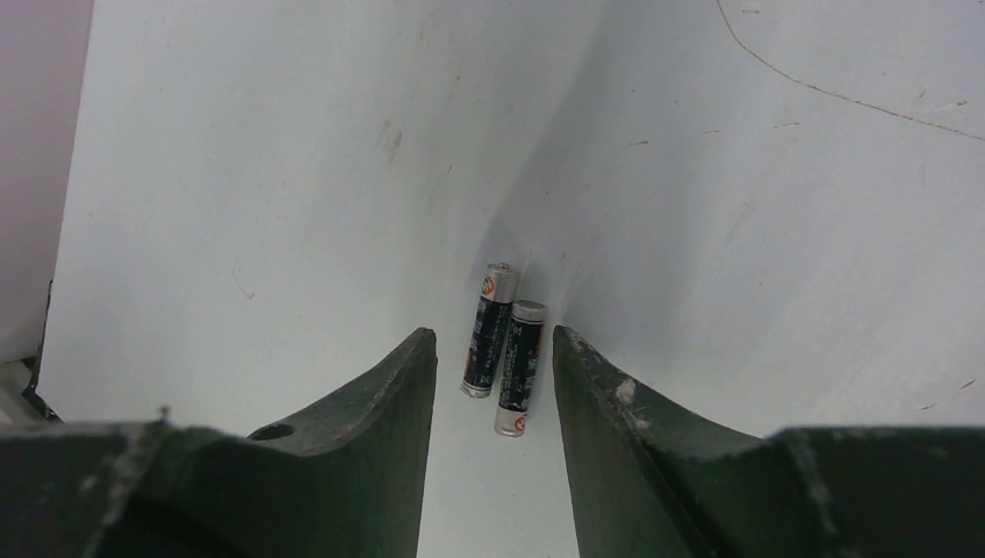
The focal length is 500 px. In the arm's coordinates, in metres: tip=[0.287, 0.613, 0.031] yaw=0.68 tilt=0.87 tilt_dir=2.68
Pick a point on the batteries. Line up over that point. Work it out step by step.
Batteries: pixel (523, 358)
Spot straight below the gripper: (495, 338)
Gap right in the image: about 0.008 m
Gap up in the image: about -0.006 m
Image right, in the arm's axes = (cos(yaw), sin(yaw)) = (cos(0.68), sin(0.68)) = (0.778, 0.629)
Image up, in the arm's axes = (-sin(yaw), cos(yaw)) = (-0.629, 0.778)
Move = gap right * image right + gap up * image up = 0.008 * (0.778, 0.629) + (-0.006) * (-0.629, 0.778) = (0.010, 0.000) m
New position = tip + move = (0.287, 0.613) + (0.010, 0.000) = (0.297, 0.613) m
Distance to move = sqrt(0.010^2 + 0.000^2) = 0.010 m
Lined up before moving (within 0.02 m)? 0.010 < 0.02, so yes
